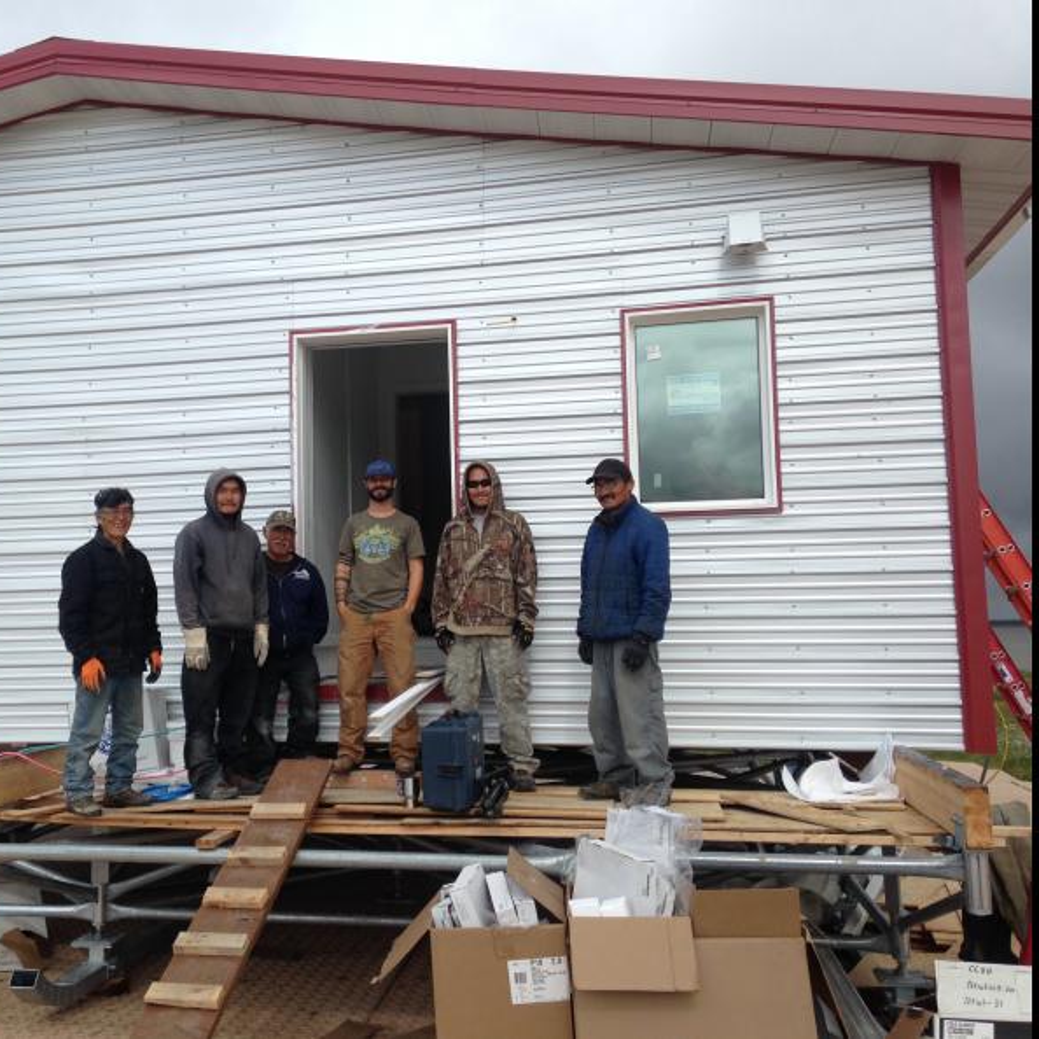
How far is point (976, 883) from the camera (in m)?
4.898
